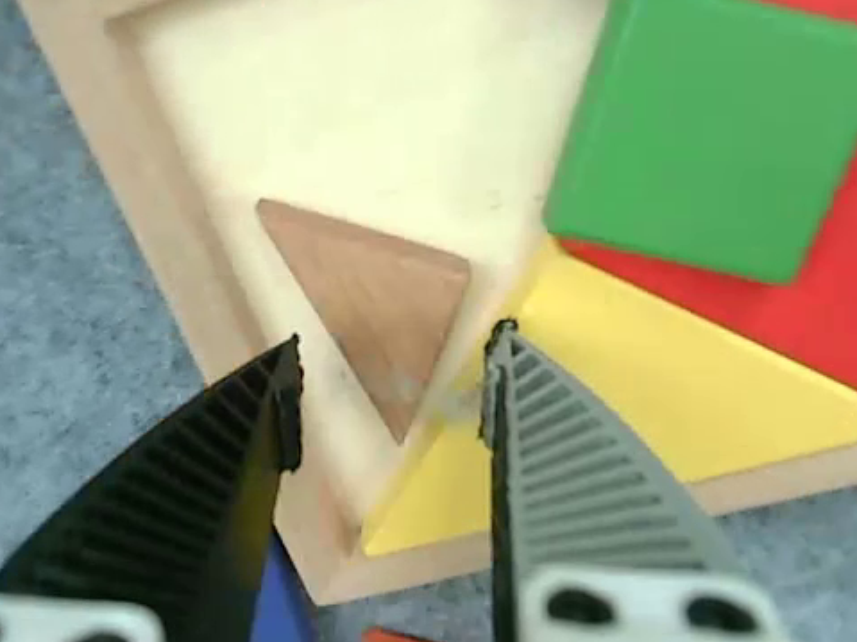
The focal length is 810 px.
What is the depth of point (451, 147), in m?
0.125
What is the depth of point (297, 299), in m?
0.134
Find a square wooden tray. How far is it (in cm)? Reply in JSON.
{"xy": [81, 52], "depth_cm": 11.7}
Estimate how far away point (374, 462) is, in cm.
14.5
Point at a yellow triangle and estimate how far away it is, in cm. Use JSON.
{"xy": [670, 390], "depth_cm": 13.2}
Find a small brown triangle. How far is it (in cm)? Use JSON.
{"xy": [374, 303], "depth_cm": 13.0}
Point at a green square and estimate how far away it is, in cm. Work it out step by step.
Pixel: (723, 122)
Edges: (580, 99), (848, 164)
Size in pixels = √((848 - 580)² + (164 - 99)²) = 276 px
Physical size ≈ 3.6 cm
Depth = focal length · physical size / size in pixels = 810 · 3.6 / 276 = 10.6 cm
